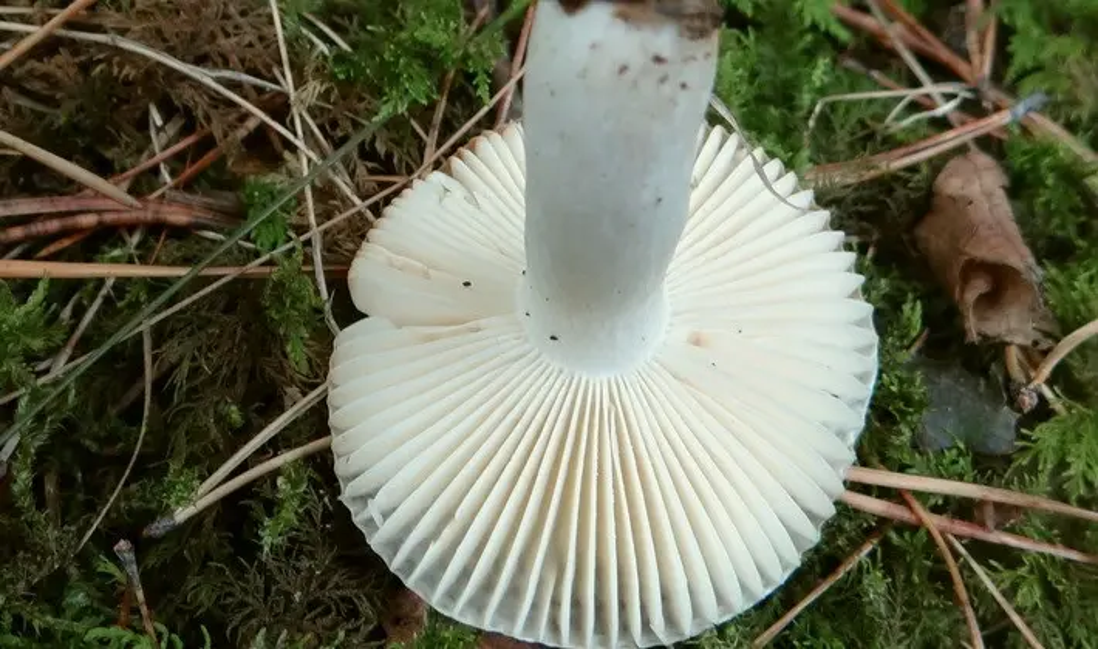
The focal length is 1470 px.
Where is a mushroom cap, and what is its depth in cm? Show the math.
Position in the image: (599, 448)
Endpoints: (334, 444), (872, 374)
Apparent size = √((872 − 334)² + (444 − 374)²) = 543 px
Actual size ≈ 6.0 cm
Distance from the camera = focal length × actual size / apparent size = 1470 × 6.0 / 543 = 16.2 cm
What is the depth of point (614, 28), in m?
0.132
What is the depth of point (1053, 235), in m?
0.205
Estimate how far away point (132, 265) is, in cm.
18.9
